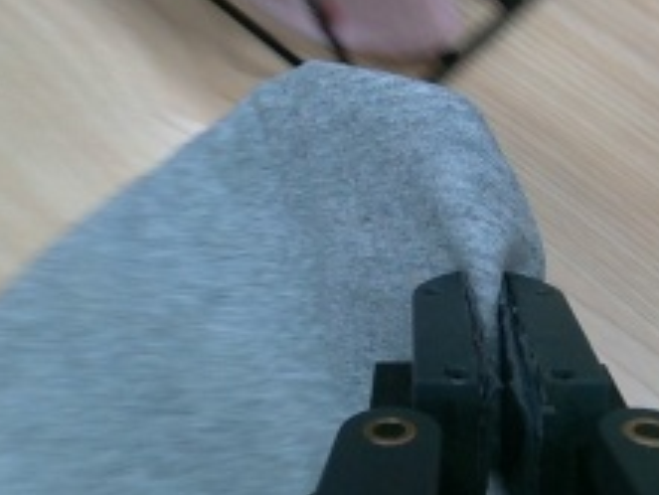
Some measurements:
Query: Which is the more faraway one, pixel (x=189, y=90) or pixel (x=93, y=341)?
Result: Pixel (x=189, y=90)
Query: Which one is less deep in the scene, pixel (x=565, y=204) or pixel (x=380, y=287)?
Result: Pixel (x=380, y=287)
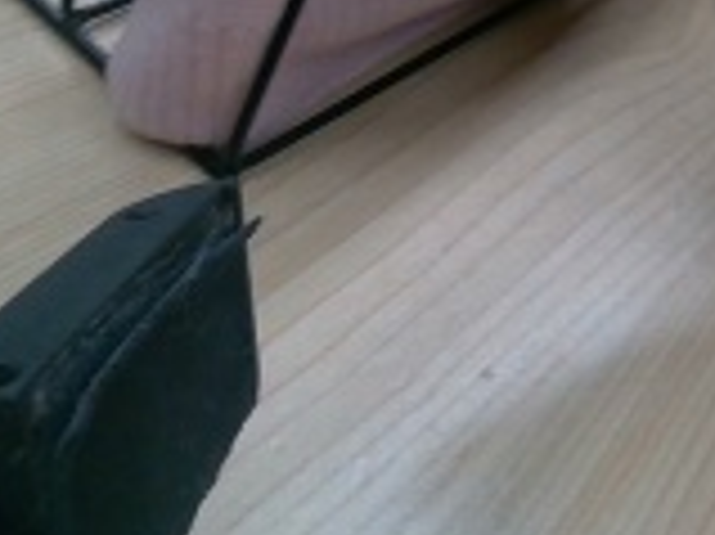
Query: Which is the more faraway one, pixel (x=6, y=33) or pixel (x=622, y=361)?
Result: Pixel (x=6, y=33)
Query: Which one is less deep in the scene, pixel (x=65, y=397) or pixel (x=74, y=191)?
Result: Pixel (x=65, y=397)
